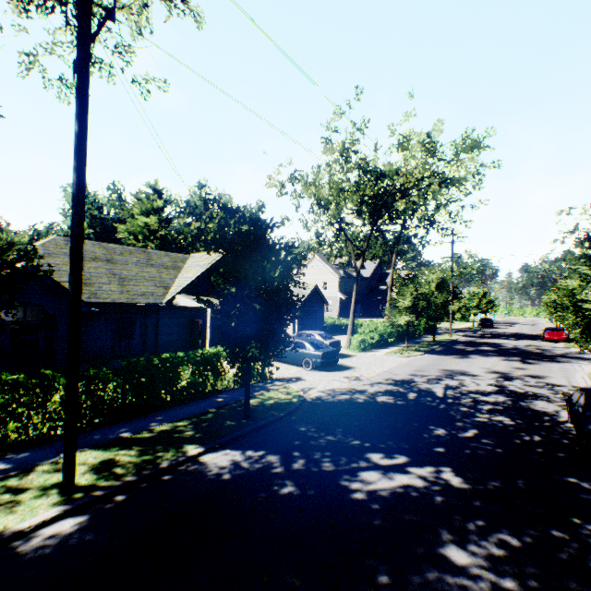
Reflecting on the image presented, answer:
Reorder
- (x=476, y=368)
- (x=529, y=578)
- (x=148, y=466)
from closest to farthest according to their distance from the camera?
(x=529, y=578)
(x=148, y=466)
(x=476, y=368)

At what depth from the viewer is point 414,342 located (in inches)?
1132

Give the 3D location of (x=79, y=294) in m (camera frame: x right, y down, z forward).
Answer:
(-4.24, -0.03, 5.81)

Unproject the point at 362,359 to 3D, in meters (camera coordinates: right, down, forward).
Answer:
(4.47, 4.28, 19.72)

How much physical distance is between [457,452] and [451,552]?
12.2 feet

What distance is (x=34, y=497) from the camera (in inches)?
220

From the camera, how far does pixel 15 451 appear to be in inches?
283

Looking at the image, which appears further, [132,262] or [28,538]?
[132,262]

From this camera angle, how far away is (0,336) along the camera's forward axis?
45.0 feet

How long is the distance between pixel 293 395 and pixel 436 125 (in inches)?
694

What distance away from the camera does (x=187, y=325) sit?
22.0 metres

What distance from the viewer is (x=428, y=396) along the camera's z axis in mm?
12484

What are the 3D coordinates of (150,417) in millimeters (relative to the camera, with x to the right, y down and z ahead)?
(-4577, 3875, 9359)

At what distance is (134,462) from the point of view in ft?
22.5

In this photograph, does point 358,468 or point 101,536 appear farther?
point 358,468

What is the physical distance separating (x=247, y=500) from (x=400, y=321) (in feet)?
62.7

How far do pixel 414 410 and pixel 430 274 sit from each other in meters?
21.2

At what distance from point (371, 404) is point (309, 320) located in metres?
23.0

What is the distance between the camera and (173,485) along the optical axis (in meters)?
6.24

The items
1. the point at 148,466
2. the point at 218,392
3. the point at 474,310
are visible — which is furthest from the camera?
the point at 474,310

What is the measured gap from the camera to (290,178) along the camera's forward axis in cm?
2398

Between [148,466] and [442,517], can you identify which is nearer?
[442,517]

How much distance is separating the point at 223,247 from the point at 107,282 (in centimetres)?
1359
